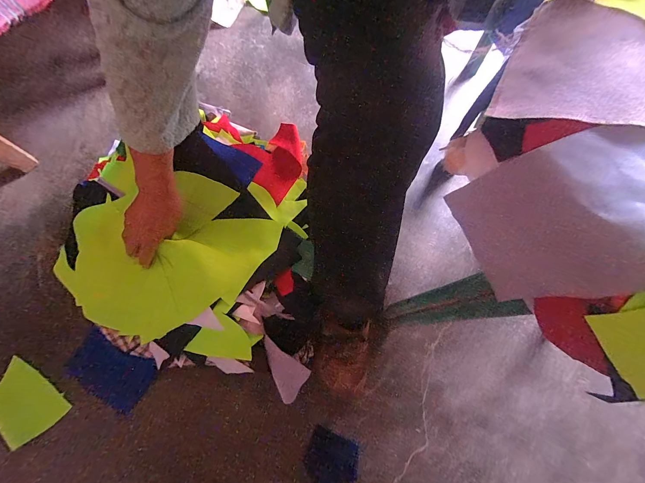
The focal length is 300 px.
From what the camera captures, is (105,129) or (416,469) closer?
(416,469)

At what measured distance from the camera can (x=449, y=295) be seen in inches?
12.90

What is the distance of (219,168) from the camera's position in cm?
52.1

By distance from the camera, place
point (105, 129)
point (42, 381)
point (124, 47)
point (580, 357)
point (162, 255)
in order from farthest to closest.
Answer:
point (105, 129) → point (42, 381) → point (162, 255) → point (124, 47) → point (580, 357)

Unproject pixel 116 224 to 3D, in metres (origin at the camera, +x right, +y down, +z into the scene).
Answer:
(-0.381, -0.032, 0.548)

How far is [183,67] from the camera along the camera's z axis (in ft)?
1.090

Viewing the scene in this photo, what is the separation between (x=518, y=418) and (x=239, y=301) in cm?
53.5

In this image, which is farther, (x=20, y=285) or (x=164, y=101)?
(x=20, y=285)

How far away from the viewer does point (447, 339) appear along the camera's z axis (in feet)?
1.867

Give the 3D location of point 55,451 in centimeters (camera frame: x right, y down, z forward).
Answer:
(-44.7, 35.1, 49.7)

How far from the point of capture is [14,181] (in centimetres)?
64.3

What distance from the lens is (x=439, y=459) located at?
519 millimetres

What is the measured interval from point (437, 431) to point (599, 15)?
58.9 cm

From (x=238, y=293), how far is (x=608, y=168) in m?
0.459

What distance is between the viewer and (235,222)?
0.525 meters

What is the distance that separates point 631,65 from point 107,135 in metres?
0.850

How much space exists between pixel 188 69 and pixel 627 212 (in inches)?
15.99

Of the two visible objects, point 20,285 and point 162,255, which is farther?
point 20,285

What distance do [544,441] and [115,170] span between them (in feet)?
3.031

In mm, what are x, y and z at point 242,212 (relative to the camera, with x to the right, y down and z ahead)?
(-143, -51, 532)

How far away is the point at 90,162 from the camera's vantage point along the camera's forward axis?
66.6 centimetres

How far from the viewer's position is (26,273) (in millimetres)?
596

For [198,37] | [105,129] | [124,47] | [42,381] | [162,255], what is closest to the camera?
[124,47]
